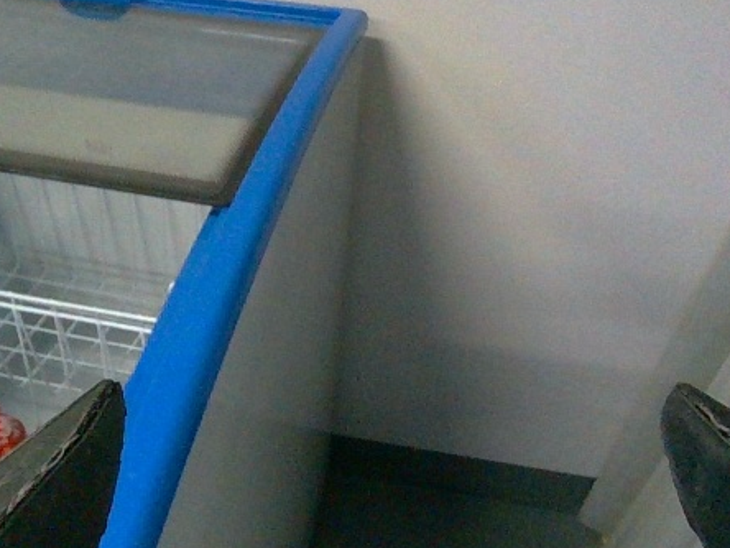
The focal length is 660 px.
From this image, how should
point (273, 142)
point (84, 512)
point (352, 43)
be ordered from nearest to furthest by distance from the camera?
1. point (84, 512)
2. point (273, 142)
3. point (352, 43)

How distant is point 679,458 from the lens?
9.8cm

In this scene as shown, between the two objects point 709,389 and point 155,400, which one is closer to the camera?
point 155,400

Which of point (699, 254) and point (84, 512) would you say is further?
point (699, 254)

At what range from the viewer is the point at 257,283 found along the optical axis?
15.18 inches

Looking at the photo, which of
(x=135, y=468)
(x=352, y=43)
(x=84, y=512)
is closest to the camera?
(x=84, y=512)

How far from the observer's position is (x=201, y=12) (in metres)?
0.615

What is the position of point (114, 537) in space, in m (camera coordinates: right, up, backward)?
(-0.096, -0.101, -0.248)

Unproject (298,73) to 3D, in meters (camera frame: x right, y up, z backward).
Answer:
(-0.054, 0.163, -0.526)

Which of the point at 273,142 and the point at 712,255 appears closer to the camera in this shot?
the point at 273,142

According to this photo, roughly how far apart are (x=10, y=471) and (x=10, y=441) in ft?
1.842

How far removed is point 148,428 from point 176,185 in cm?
17.2

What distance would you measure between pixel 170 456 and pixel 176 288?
100mm

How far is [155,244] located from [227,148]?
0.367m

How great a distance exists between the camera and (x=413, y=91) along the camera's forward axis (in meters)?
0.654

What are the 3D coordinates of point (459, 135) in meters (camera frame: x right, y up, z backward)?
(0.096, 0.142, -0.674)

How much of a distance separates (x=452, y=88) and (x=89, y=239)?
0.463 meters

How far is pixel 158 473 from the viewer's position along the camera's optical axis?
265 millimetres

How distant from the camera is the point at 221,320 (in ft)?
1.064

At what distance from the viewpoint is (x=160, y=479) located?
0.264m

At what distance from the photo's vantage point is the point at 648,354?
0.818 metres

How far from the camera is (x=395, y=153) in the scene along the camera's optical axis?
69.8cm

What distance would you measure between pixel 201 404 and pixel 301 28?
1.357 feet
